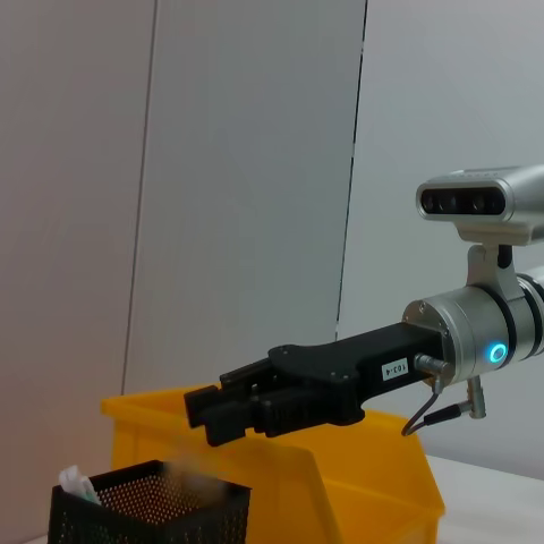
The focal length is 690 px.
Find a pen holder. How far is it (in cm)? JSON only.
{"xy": [147, 507], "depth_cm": 39.5}
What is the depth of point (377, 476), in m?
0.532
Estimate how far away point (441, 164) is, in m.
0.929
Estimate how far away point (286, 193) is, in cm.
82.8
